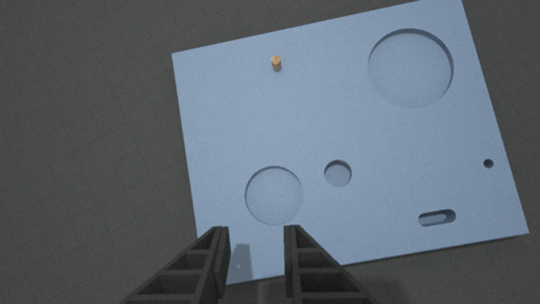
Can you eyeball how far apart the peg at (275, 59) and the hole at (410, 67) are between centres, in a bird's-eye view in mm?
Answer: 68 millimeters
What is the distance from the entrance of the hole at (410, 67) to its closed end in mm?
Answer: 4 millimeters
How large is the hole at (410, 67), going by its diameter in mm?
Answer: 43 millimeters
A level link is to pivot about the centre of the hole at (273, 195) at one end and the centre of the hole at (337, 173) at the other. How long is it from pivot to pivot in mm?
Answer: 34 millimeters
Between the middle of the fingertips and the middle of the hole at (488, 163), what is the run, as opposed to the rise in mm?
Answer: 112 millimeters
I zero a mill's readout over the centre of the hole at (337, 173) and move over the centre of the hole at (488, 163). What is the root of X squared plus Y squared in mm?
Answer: 71 millimeters
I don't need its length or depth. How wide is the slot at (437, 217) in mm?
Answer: 6 millimeters
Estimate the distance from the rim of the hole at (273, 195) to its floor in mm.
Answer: 4 millimeters
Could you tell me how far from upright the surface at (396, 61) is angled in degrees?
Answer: 90 degrees
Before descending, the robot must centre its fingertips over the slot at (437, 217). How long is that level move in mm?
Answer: 82 millimeters
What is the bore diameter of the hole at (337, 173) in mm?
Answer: 14 millimeters
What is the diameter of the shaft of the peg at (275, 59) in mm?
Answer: 5 millimeters
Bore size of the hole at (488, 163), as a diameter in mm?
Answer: 5 millimeters
